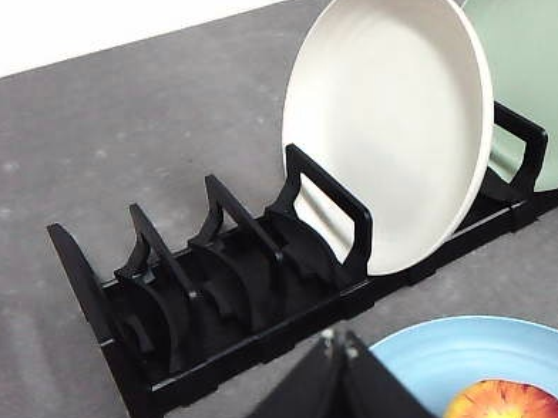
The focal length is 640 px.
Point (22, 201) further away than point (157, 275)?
Yes.
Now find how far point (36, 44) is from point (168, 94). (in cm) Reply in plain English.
It's about 18.7 centimeters.
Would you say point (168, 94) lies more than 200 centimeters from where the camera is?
No.
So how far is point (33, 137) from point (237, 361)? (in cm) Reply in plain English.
Somewhere around 37.2 centimeters.
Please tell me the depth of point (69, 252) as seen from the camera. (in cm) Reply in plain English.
Depth: 40.3 centimeters.
